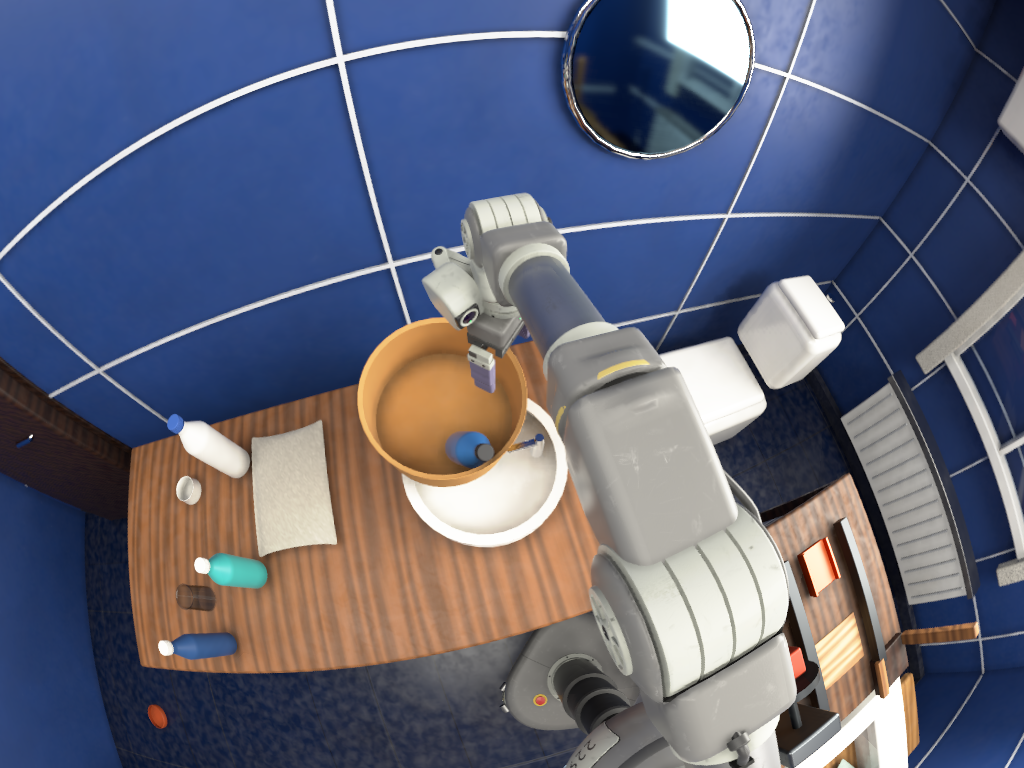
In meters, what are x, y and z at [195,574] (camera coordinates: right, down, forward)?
(-0.828, 0.498, 0.720)

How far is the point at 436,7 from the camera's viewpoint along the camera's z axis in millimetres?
418

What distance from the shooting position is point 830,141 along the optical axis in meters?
0.804

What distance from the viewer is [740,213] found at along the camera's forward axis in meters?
1.042

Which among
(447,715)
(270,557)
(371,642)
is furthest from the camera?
(447,715)

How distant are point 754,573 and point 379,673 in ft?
5.604

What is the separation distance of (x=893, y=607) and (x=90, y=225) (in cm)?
230.5

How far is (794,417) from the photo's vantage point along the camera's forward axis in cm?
186.5

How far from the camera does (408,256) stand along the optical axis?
2.904 feet

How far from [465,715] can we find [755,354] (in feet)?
6.080

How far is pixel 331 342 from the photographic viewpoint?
1.054m

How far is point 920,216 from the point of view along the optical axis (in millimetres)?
999

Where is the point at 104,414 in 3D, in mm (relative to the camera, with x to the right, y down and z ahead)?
(-1461, 109, 882)

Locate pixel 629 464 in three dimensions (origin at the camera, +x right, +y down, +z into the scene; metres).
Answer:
(0.056, 0.038, 0.180)

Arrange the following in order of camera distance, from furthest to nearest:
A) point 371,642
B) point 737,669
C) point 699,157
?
point 699,157 > point 371,642 > point 737,669

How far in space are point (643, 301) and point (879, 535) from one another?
2.043 m

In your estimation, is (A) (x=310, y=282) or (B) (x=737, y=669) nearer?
(B) (x=737, y=669)

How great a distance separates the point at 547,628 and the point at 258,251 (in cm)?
139.9

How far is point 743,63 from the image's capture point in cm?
56.7

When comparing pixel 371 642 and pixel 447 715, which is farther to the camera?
pixel 447 715

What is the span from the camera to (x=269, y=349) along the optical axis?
983mm

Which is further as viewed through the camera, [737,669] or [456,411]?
[456,411]

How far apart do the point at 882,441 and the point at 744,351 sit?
0.983m
